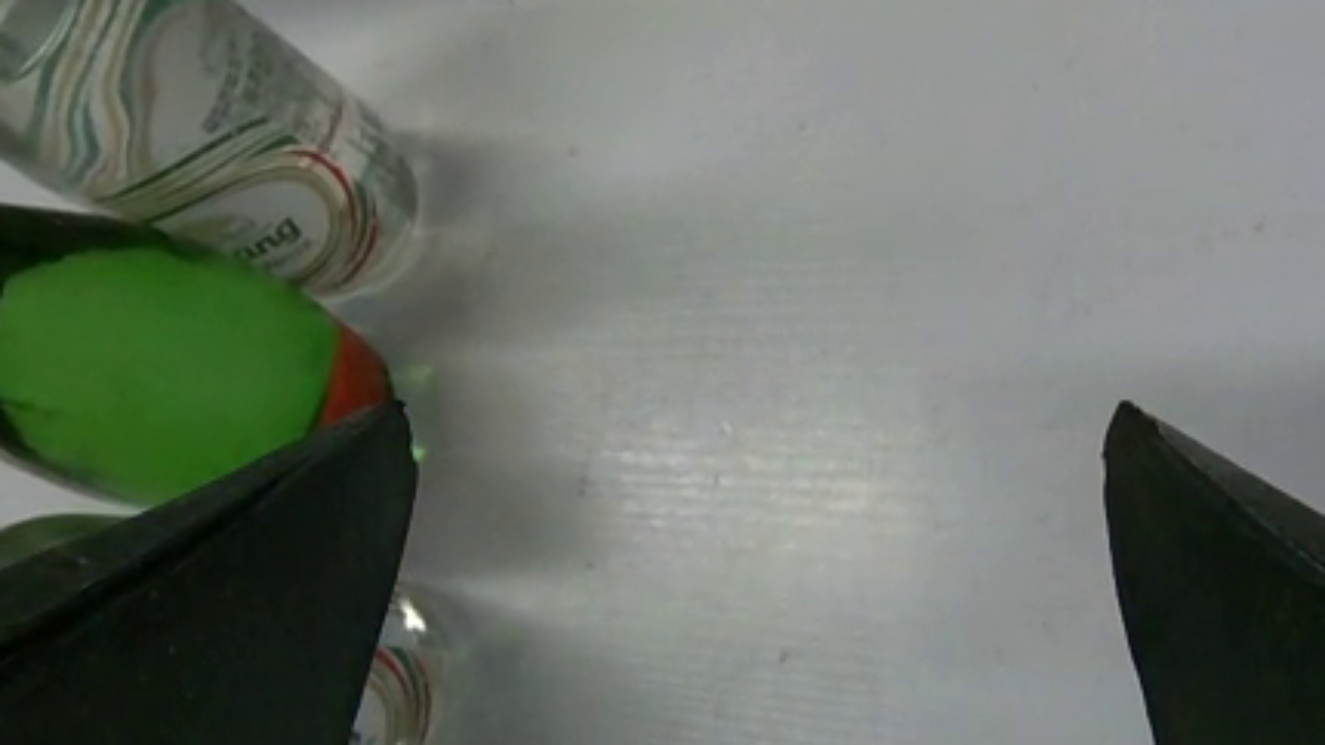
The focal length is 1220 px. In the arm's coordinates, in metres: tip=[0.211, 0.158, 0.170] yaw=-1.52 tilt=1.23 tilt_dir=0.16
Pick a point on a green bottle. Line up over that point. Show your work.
Green bottle: at (115, 355)
Spot straight below the gripper: (979, 584)
Gap right in the picture: about -0.166 m
Gap up in the picture: about 0.041 m
Picture right, in the arm's axes = (cos(yaw), sin(yaw)) = (cos(-1.52), sin(-1.52)) = (0.051, -0.999)
Picture up, in the arm's axes = (-sin(yaw), cos(yaw)) = (0.999, 0.051)
Move = gap right * picture right + gap up * picture up = -0.166 * (0.051, -0.999) + 0.041 * (0.999, 0.051) = (0.032, 0.168) m
Target = tip + move = (0.211, 0.158) + (0.032, 0.168) = (0.243, 0.326) m
Distance to move = sqrt(0.032^2 + 0.168^2) = 0.171 m
Lined up already (within 0.02 m)? 0.171 >= 0.02, so no
